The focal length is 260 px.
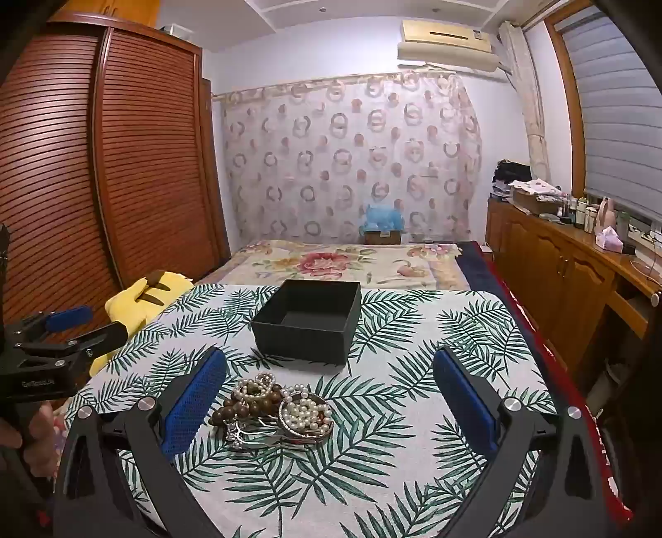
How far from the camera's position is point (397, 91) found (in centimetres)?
166.0

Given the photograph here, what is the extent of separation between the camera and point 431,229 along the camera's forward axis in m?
2.102

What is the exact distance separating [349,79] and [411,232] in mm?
1489

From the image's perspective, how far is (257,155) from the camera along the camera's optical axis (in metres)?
2.082

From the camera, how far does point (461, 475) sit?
160mm

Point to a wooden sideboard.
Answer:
(558, 256)

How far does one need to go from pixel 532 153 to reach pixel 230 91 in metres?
2.751

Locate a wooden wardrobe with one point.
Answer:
(104, 166)

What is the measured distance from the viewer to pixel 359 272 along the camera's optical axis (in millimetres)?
1243

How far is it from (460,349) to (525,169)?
82.56 inches

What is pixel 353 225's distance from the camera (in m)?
2.251

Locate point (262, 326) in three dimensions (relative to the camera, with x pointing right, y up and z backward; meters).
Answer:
(-0.089, -0.061, -0.323)

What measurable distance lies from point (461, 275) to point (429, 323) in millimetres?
883

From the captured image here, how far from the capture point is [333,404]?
0.265 meters

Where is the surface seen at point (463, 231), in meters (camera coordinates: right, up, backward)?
(1.192, 0.432, -2.033)

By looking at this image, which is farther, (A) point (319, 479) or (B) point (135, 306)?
(B) point (135, 306)

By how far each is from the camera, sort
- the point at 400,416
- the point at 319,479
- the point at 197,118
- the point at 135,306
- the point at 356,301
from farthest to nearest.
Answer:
1. the point at 197,118
2. the point at 135,306
3. the point at 356,301
4. the point at 400,416
5. the point at 319,479

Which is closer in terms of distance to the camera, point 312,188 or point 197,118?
point 197,118

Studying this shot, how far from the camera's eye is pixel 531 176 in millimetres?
1456
